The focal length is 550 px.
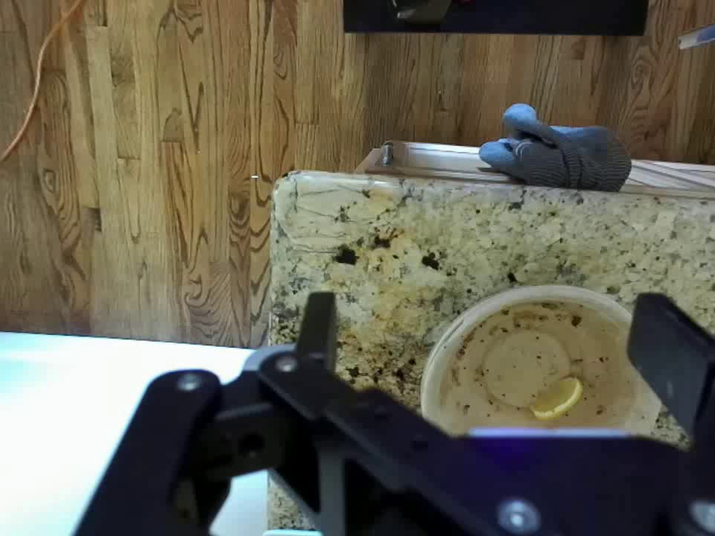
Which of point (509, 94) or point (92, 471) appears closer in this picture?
point (92, 471)

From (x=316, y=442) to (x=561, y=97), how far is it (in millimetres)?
1399

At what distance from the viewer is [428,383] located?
1.538ft

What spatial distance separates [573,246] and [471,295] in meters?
0.103

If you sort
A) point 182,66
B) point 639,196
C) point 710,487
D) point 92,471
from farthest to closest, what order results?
point 182,66 → point 92,471 → point 639,196 → point 710,487

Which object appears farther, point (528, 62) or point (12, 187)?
point (12, 187)

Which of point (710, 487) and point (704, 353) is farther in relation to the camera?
point (704, 353)

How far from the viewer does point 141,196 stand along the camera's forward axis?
5.082 ft

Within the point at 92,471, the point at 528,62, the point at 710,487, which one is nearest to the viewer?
the point at 710,487

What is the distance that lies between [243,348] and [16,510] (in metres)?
0.686

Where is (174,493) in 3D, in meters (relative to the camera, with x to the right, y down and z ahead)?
(-0.027, 0.033, 0.082)

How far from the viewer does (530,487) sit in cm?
7.3

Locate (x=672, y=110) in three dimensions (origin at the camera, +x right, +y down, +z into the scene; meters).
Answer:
(0.764, -0.382, 1.288)

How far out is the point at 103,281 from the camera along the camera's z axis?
5.369 ft

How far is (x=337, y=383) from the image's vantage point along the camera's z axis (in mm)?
108

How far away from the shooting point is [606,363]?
1.620 feet

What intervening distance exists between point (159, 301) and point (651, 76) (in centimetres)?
144.8

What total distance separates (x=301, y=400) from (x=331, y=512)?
21mm

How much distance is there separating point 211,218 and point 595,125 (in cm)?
104.6

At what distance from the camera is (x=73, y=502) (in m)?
1.130

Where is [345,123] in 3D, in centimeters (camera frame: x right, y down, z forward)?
(-3.1, -37.9, 144.1)

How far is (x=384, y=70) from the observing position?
1.383 m

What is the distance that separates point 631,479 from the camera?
83 mm
